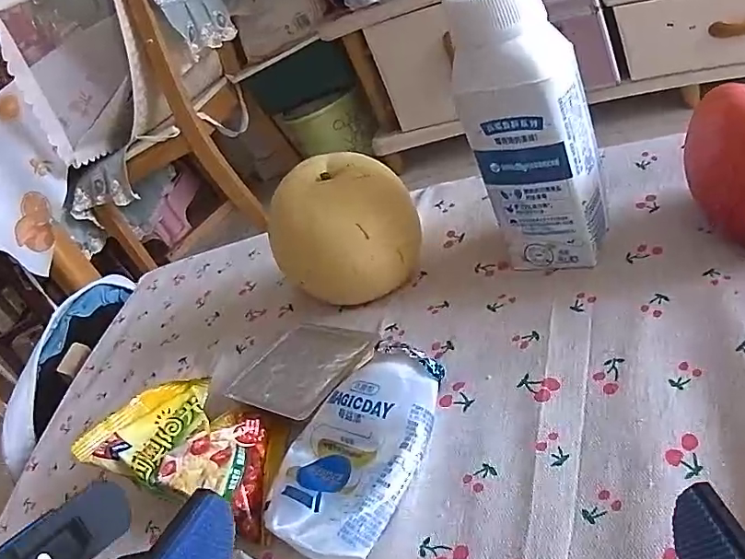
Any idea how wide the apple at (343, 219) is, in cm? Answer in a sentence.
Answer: I'd say 7.7 cm.
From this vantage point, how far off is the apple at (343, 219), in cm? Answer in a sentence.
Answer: Its depth is about 26.6 cm.
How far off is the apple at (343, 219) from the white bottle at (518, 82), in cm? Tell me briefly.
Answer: Looks like 10.8 cm.
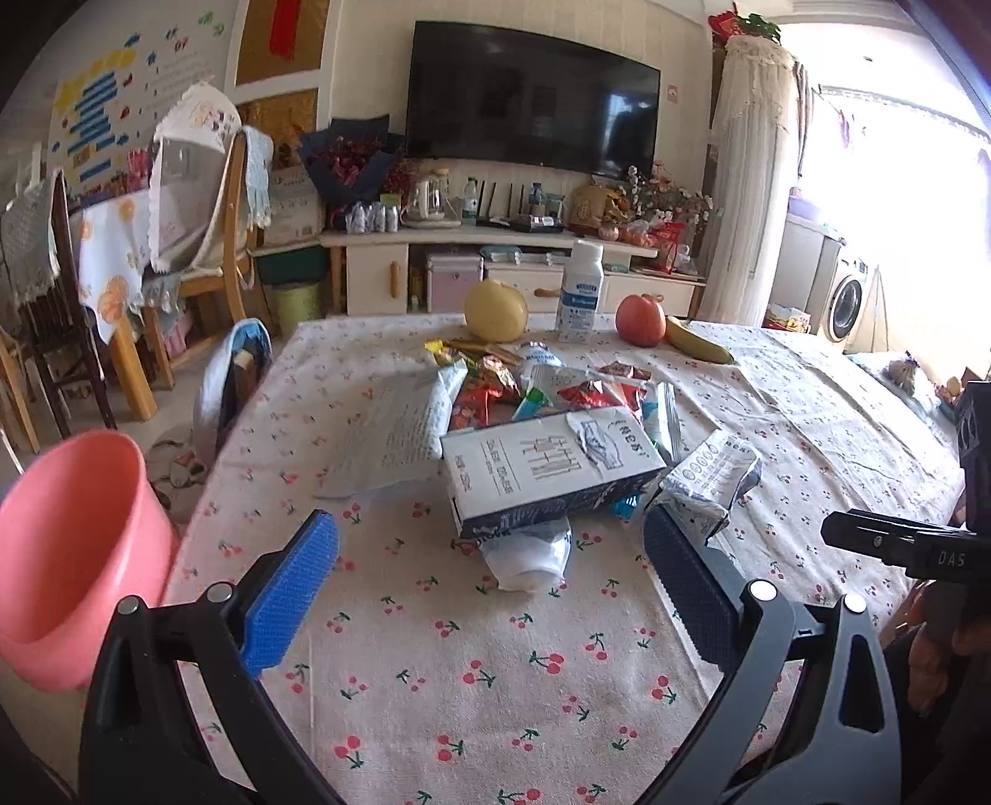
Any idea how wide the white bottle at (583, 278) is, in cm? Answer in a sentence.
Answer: I'd say 5.1 cm.
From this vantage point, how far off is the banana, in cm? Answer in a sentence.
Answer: Its depth is about 51.7 cm.
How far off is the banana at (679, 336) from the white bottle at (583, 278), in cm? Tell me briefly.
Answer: Looks like 18.7 cm.
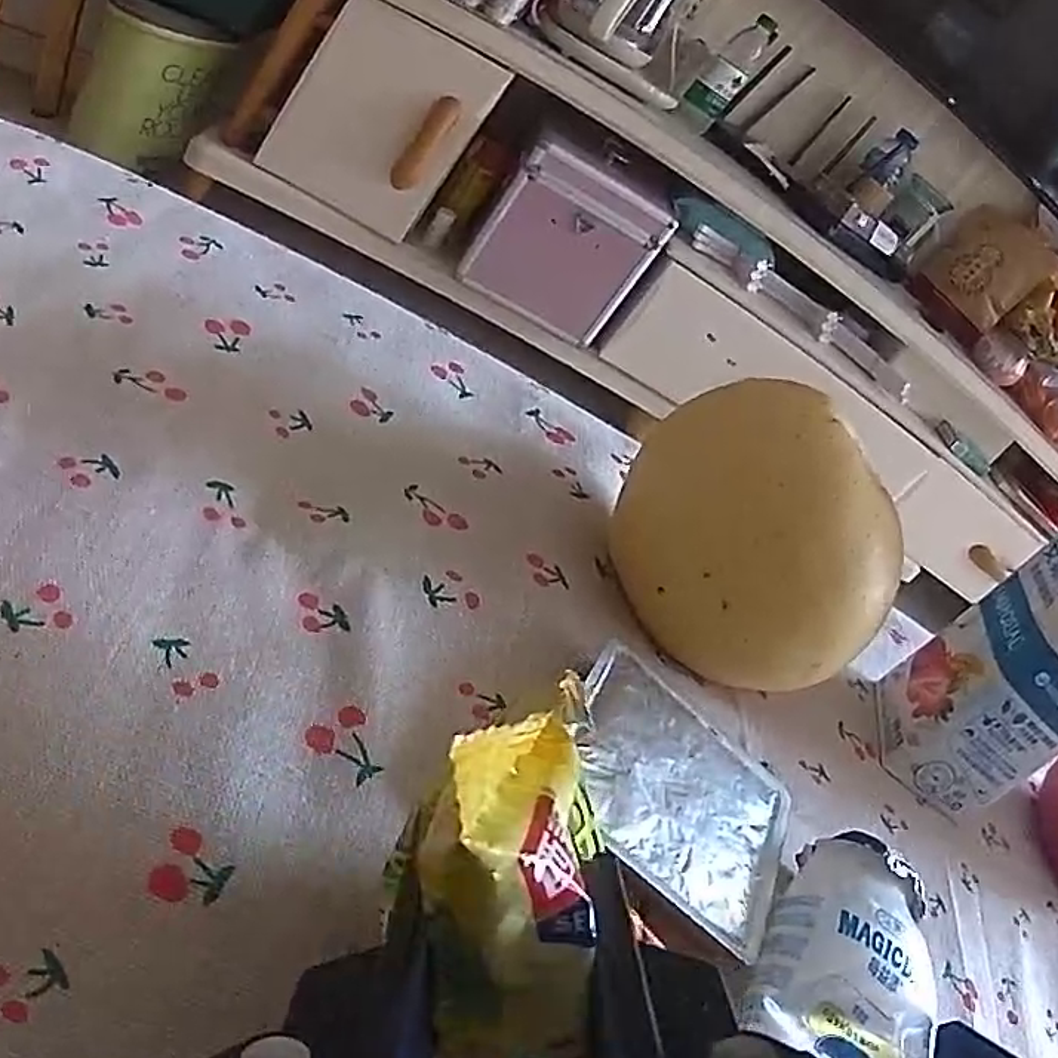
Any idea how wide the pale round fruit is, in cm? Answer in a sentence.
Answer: I'd say 7.3 cm.
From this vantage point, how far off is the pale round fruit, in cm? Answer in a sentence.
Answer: Its depth is about 21.0 cm.
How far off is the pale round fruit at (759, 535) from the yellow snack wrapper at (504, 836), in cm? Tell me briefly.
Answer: Looks like 12.9 cm.
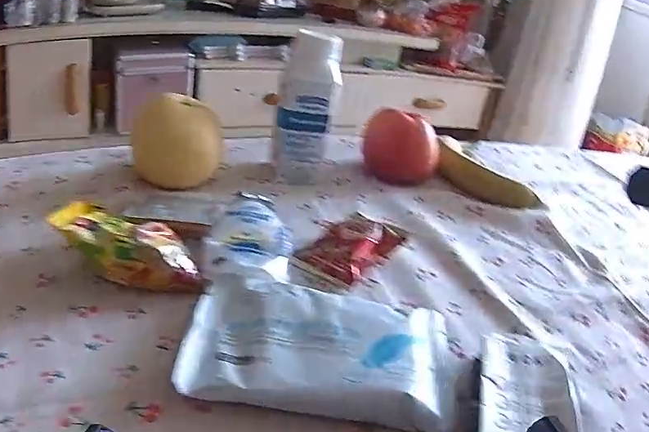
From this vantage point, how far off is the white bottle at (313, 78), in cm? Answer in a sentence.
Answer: Its depth is about 39.6 cm.
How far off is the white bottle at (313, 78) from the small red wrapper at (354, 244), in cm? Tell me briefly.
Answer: Looks like 15.8 cm.
